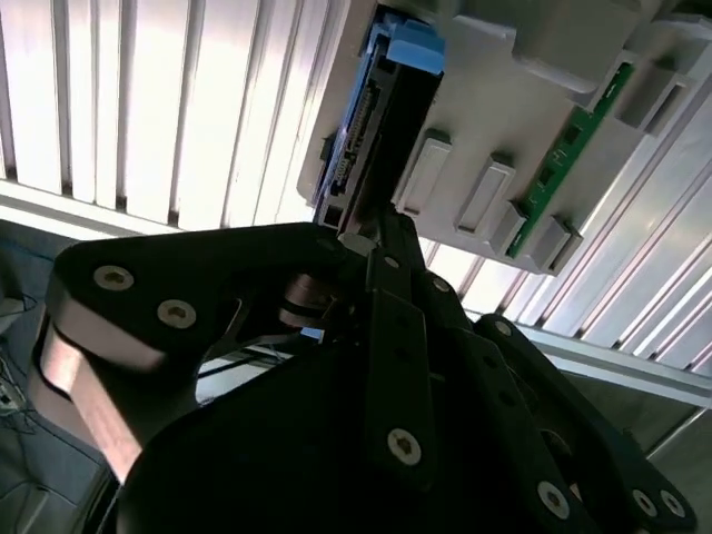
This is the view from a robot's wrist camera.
Quick sanity check: point 377,392 more than 0.04 m out from the camera? Answer: yep
Find the real distance, not the image one, between point 512,350 and point 526,197. I need it in m. No need to be exact. Answer: 0.22 m
Compared with point 526,197, is point 581,314 closer to the camera? Answer: nope
How far away from the viewer does point 127,383 sit (m)? No need to be exact. Answer: 0.07 m
So how far away from us is point 512,350 in this picture (m)? No need to be exact. Answer: 0.11 m
